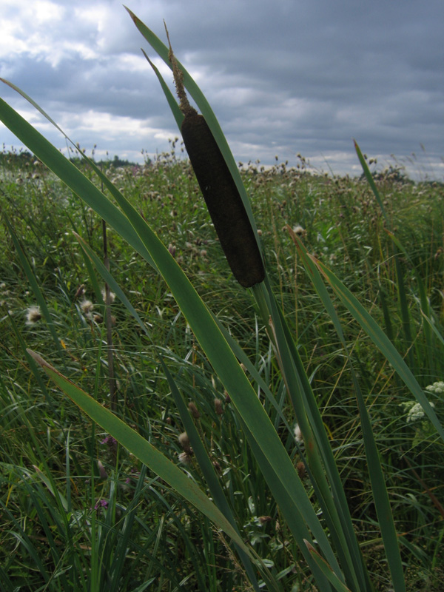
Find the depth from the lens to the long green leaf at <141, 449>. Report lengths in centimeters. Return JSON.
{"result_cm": 48.1}
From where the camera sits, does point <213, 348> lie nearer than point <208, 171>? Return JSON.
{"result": true}
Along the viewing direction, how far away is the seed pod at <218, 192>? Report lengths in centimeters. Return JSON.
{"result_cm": 53.6}
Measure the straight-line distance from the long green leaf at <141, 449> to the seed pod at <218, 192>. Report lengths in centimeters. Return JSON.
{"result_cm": 24.1}
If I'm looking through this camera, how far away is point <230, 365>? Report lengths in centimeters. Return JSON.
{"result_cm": 46.7}
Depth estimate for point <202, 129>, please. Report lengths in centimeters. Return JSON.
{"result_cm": 53.1}
